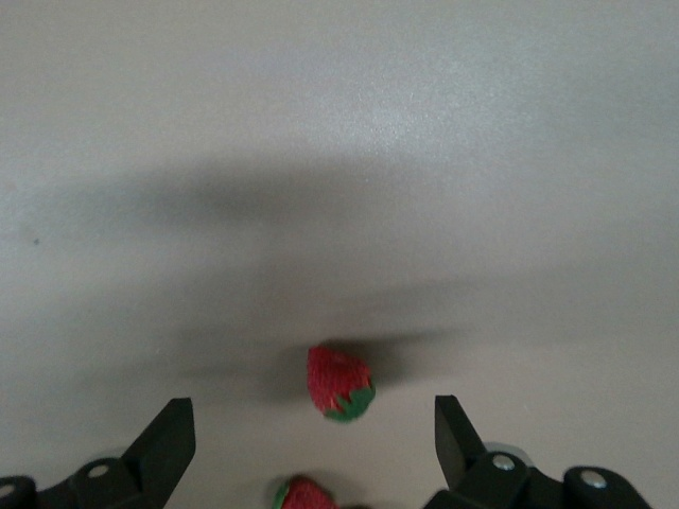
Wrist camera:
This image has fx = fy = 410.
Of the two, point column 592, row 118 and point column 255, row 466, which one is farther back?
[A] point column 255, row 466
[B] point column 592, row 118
[A] point column 255, row 466
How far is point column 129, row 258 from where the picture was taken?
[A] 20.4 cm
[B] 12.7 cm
[A] 20.4 cm
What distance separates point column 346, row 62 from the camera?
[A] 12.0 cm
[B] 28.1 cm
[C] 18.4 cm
[C] 18.4 cm
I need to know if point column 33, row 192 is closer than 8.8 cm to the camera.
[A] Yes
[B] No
[B] No
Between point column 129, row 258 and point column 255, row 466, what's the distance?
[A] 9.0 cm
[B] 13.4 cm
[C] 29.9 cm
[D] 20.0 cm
[B] 13.4 cm
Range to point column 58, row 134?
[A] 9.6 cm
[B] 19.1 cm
[B] 19.1 cm
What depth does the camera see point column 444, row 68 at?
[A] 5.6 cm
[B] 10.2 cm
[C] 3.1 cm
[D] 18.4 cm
[D] 18.4 cm
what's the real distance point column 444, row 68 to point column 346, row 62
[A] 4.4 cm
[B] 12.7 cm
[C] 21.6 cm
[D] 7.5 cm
[A] 4.4 cm
